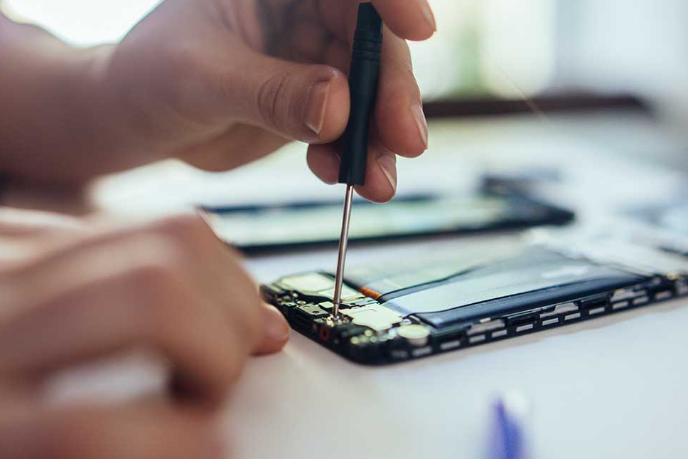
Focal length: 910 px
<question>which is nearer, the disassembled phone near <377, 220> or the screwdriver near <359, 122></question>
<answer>screwdriver</answer>
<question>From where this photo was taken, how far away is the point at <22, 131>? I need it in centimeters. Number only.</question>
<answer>34.7</answer>
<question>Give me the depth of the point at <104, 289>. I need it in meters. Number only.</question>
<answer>0.168</answer>
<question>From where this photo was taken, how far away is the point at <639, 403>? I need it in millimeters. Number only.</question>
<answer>197</answer>
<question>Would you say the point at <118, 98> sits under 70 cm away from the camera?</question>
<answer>Yes.</answer>
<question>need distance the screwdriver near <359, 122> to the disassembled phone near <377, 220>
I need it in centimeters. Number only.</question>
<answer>8.6</answer>
